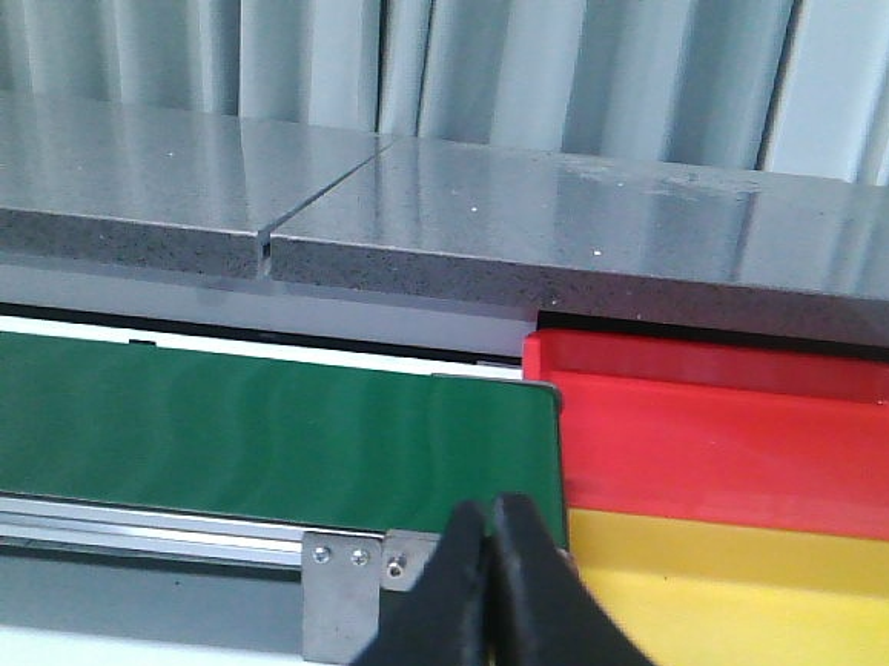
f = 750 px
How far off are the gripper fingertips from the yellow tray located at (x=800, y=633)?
12.4 inches
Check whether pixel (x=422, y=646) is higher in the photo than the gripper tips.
no
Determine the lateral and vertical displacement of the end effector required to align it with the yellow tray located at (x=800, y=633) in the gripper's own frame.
right 5.9 inches, then down 7.4 inches
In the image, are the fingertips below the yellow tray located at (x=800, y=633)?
no
